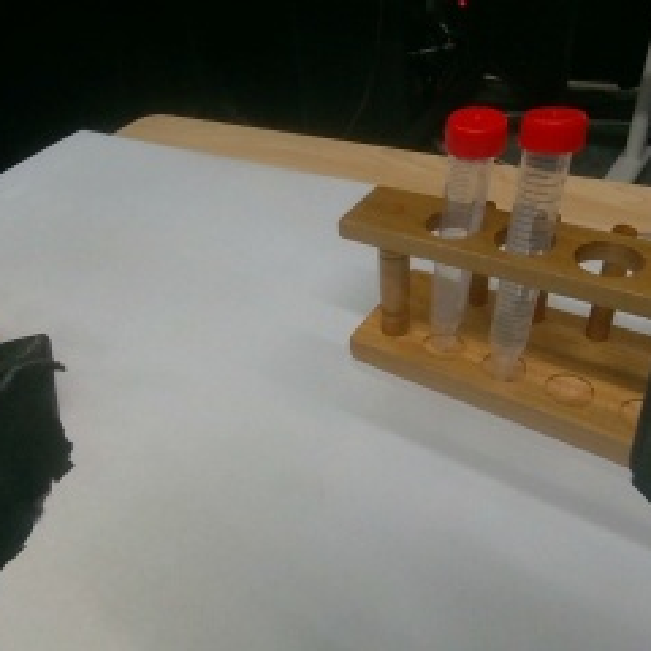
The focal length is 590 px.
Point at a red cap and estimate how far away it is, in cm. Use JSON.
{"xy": [478, 123], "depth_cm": 20.5}
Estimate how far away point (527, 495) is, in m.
0.238
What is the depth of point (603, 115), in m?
1.845
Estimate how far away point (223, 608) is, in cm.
22.3
